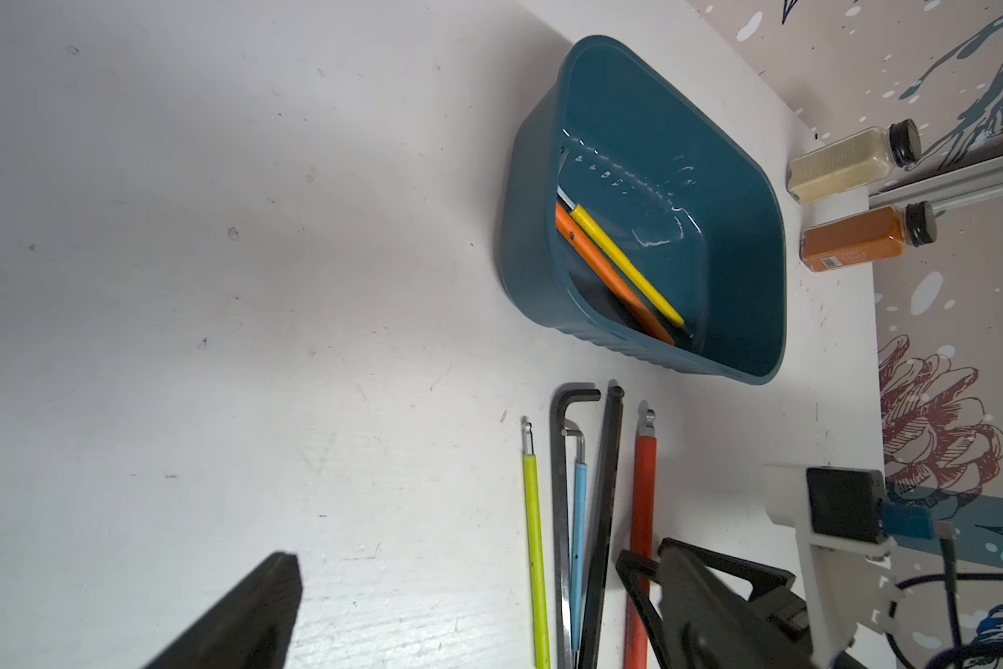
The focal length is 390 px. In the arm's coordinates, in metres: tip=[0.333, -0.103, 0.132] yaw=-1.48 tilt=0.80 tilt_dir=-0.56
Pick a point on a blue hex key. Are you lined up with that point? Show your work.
Blue hex key: at (579, 517)
Spot straight below the gripper: (352, 482)
Error right in the image: about 0.150 m
Error up in the image: about -0.036 m
Image right, in the arm's axes = (cos(yaw), sin(yaw)) = (cos(-1.48), sin(-1.48)) = (0.091, -0.996)
Image up, in the arm's axes = (-sin(yaw), cos(yaw)) = (0.996, 0.091)
Move = error right * image right + error up * image up = 0.150 * (0.091, -0.996) + (-0.036) * (0.996, 0.091) = (-0.022, -0.153) m
New position = tip + move = (0.333, -0.103) + (-0.022, -0.153) = (0.311, -0.256) m
Distance to move = sqrt((-0.022)^2 + (-0.153)^2) = 0.155 m
Lined up (within 0.02 m)? 0.155 >= 0.02, so no
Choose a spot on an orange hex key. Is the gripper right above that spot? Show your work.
Orange hex key: at (586, 249)
Spot straight below the gripper: (352, 482)
Error right in the image: about 0.148 m
Error up in the image: about 0.135 m
Image right, in the arm's axes = (cos(yaw), sin(yaw)) = (cos(-1.48), sin(-1.48)) = (0.091, -0.996)
Image up, in the arm's axes = (-sin(yaw), cos(yaw)) = (0.996, 0.091)
Move = error right * image right + error up * image up = 0.148 * (0.091, -0.996) + 0.135 * (0.996, 0.091) = (0.148, -0.135) m
New position = tip + move = (0.333, -0.103) + (0.148, -0.135) = (0.481, -0.238) m
Distance to move = sqrt(0.148^2 + (-0.135)^2) = 0.200 m
Lined up (within 0.02 m)? 0.200 >= 0.02, so no
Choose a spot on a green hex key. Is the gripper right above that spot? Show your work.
Green hex key: at (535, 548)
Spot straight below the gripper: (352, 482)
Error right in the image: about 0.112 m
Error up in the image: about -0.047 m
Image right, in the arm's axes = (cos(yaw), sin(yaw)) = (cos(-1.48), sin(-1.48)) = (0.091, -0.996)
Image up, in the arm's axes = (-sin(yaw), cos(yaw)) = (0.996, 0.091)
Move = error right * image right + error up * image up = 0.112 * (0.091, -0.996) + (-0.047) * (0.996, 0.091) = (-0.037, -0.116) m
New position = tip + move = (0.333, -0.103) + (-0.037, -0.116) = (0.296, -0.219) m
Distance to move = sqrt((-0.037)^2 + (-0.116)^2) = 0.122 m
Lined up (within 0.02 m)? 0.122 >= 0.02, so no
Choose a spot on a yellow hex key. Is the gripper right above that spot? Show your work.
Yellow hex key: at (626, 261)
Spot straight below the gripper: (352, 482)
Error right in the image: about 0.184 m
Error up in the image: about 0.132 m
Image right, in the arm's axes = (cos(yaw), sin(yaw)) = (cos(-1.48), sin(-1.48)) = (0.091, -0.996)
Image up, in the arm's axes = (-sin(yaw), cos(yaw)) = (0.996, 0.091)
Move = error right * image right + error up * image up = 0.184 * (0.091, -0.996) + 0.132 * (0.996, 0.091) = (0.148, -0.171) m
New position = tip + move = (0.333, -0.103) + (0.148, -0.171) = (0.481, -0.274) m
Distance to move = sqrt(0.148^2 + (-0.171)^2) = 0.226 m
Lined up (within 0.02 m)? 0.226 >= 0.02, so no
